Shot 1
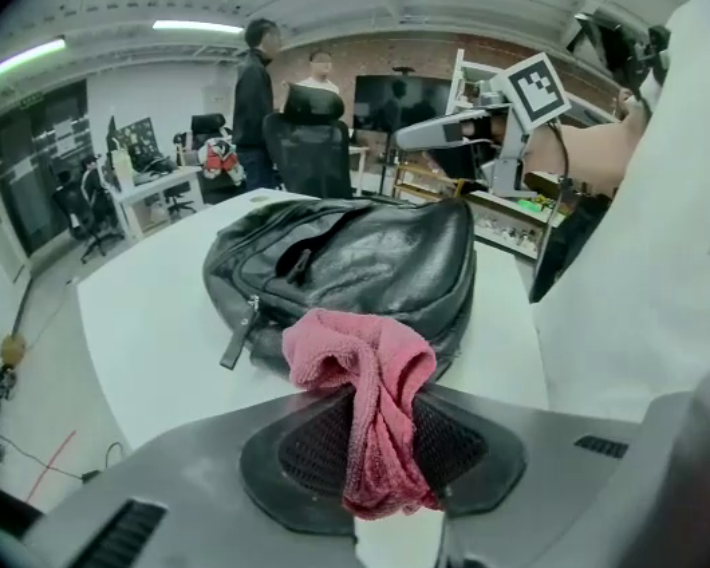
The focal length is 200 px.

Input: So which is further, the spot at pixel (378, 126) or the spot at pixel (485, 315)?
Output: My answer is the spot at pixel (378, 126).
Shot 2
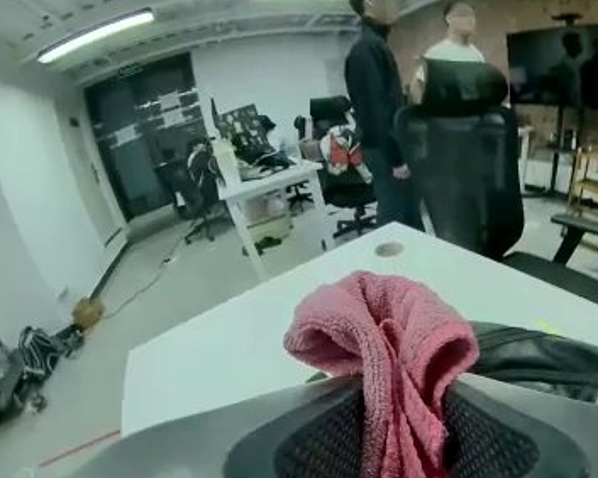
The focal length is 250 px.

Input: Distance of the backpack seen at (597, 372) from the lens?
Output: It's roughly 0.09 meters from the lens.
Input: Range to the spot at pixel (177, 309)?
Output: The camera is 2.09 meters from the spot at pixel (177, 309).
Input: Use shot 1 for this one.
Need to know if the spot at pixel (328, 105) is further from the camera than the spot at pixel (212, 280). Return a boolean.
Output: true
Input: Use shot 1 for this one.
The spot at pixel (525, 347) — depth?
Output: Roughly 0.22 meters.
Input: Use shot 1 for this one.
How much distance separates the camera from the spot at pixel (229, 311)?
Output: Roughly 0.19 meters.
